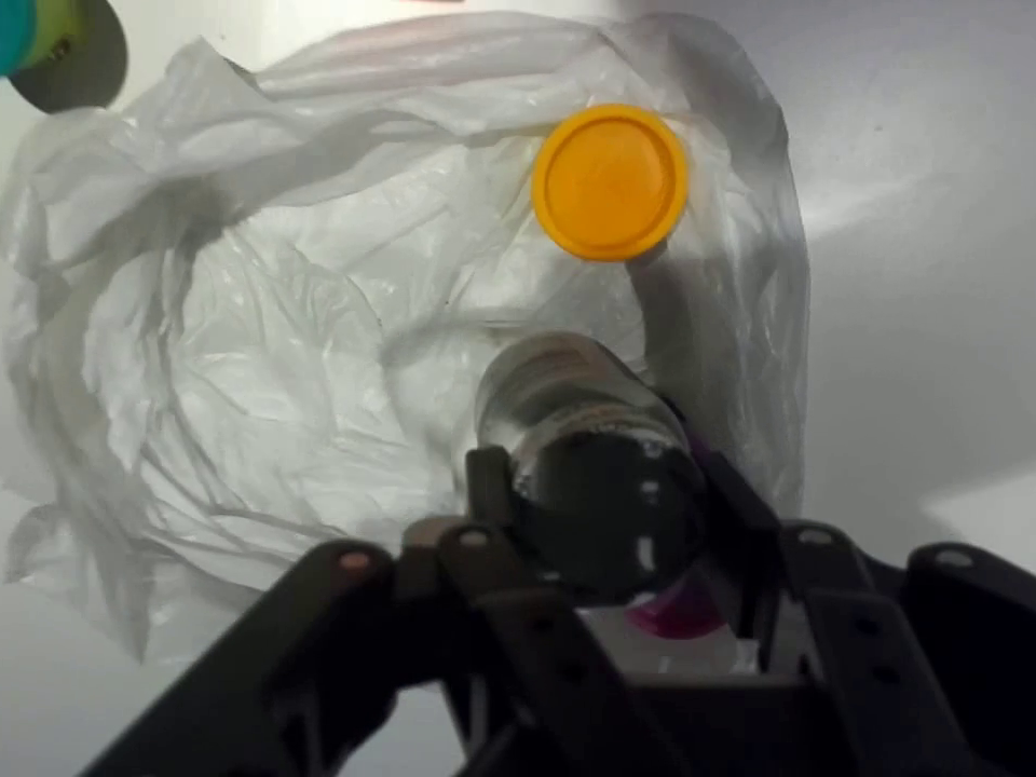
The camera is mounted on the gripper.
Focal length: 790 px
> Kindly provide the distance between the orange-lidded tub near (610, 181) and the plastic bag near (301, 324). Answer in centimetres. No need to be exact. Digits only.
14
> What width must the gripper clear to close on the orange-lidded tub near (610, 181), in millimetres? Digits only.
51
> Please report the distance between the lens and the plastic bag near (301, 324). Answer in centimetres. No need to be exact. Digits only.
34
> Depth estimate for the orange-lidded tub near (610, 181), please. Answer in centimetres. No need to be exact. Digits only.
27
